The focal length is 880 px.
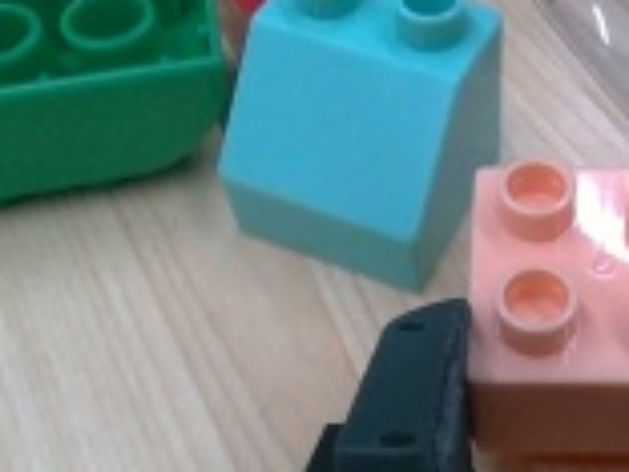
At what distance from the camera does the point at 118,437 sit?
12.5 centimetres

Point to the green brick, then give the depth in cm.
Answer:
(42, 66), 14.4 cm

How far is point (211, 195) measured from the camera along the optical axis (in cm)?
14.9

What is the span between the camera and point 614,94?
5.91 inches

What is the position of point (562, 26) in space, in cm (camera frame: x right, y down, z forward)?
(4.6, -4.0, 16.2)

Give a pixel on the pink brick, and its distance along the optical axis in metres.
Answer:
(606, 308), 0.086 metres

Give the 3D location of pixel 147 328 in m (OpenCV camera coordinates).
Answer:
(-0.023, 0.014, 0.135)

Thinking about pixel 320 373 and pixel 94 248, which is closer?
pixel 320 373

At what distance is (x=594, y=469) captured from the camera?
0.109 meters

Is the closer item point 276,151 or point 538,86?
point 276,151

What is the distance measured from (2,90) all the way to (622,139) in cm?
9.3

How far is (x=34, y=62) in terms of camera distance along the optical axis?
0.465 feet

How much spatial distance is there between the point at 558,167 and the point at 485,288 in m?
0.016

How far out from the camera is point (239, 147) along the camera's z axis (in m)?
0.131

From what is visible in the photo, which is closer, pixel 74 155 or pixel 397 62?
pixel 397 62

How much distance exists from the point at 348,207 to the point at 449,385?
0.166 ft

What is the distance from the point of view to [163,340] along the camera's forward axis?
0.437 feet

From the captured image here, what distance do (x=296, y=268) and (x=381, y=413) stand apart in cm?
6.7

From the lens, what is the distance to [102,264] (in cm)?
14.4
